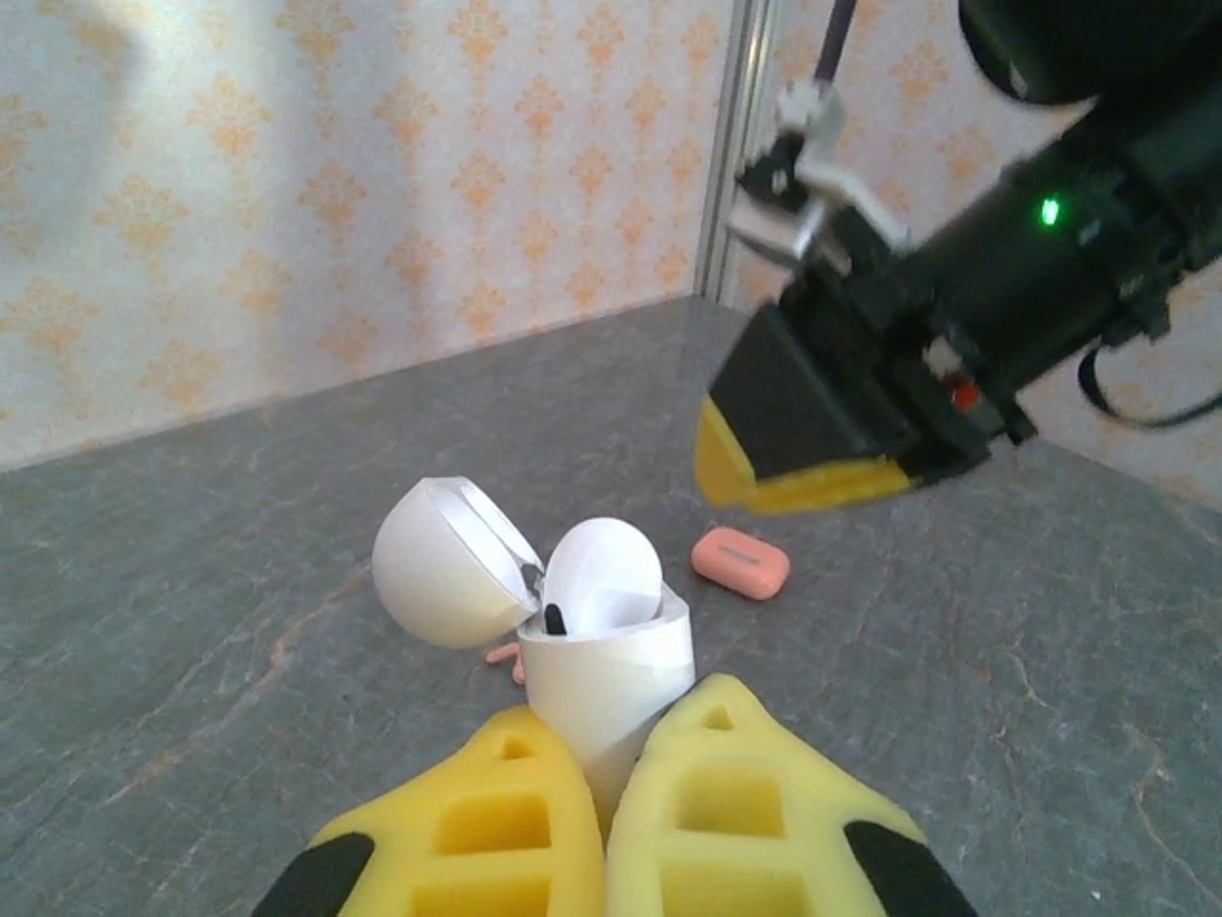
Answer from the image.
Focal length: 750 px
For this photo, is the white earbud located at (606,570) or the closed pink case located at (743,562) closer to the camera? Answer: white earbud
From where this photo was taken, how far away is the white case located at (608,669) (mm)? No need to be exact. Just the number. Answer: 81
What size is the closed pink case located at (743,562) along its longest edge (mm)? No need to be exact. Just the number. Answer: 60
